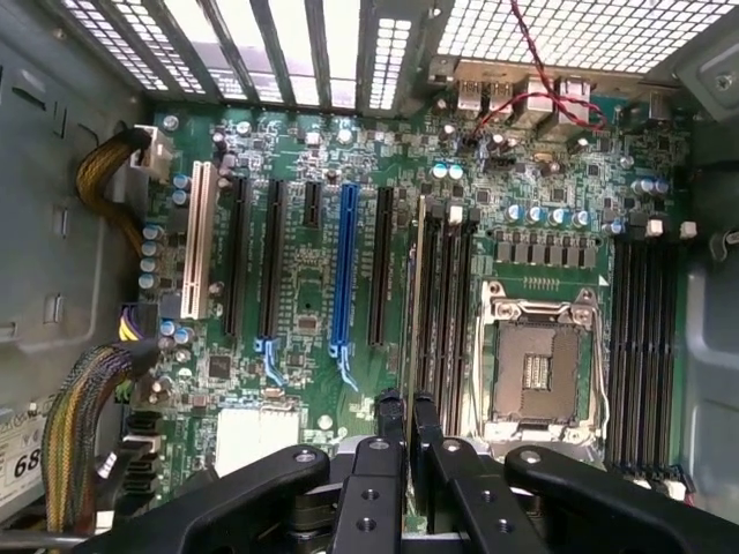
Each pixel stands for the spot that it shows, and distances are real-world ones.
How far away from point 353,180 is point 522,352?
139 mm

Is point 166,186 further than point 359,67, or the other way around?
point 166,186

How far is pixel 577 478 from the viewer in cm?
9.3

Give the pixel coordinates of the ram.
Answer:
(415, 289)

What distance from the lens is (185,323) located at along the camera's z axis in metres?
0.26

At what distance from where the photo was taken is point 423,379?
259mm

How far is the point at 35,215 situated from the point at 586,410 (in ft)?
0.96

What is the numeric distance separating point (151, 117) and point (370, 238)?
14.5 centimetres

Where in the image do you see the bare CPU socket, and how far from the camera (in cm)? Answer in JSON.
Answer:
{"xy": [537, 372], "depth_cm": 26.3}

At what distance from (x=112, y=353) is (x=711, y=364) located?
0.30 meters

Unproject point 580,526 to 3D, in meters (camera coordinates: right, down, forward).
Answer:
(0.043, 0.050, 0.091)

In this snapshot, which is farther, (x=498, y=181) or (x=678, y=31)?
(x=498, y=181)

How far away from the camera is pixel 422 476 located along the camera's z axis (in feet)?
0.39

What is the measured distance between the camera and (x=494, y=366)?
0.859ft

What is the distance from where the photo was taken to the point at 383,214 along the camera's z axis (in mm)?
253

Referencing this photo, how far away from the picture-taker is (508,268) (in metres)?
0.27

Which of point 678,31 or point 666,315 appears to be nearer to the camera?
point 678,31

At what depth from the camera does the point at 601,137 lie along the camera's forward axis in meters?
0.27

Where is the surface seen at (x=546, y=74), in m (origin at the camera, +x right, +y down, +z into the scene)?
(0.094, -0.110, 0.239)
